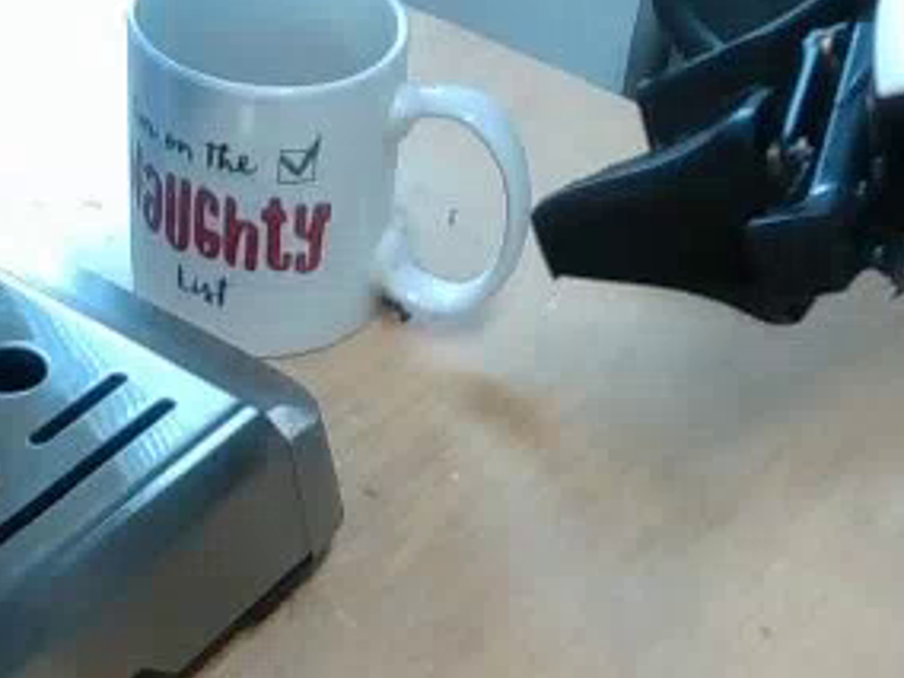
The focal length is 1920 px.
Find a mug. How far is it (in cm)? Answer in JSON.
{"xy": [272, 100], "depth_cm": 52.4}
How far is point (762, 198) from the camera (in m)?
0.480
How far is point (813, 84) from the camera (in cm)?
48.1
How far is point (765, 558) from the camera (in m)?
0.543
